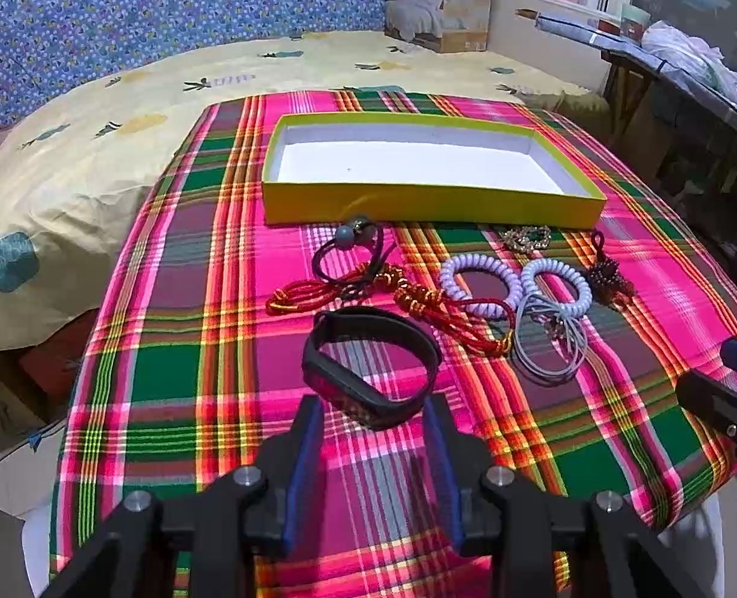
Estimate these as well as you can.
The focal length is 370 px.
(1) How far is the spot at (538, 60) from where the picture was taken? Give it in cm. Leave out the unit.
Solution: 119.2
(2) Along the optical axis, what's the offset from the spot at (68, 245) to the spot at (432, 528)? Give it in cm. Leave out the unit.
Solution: -28.5
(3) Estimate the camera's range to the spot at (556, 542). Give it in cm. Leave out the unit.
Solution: 6.2
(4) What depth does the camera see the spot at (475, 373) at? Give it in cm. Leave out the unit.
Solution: 18.0
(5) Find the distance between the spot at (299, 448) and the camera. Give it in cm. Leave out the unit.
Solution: 9.1
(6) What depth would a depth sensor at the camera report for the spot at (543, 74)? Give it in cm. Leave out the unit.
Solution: 115.4
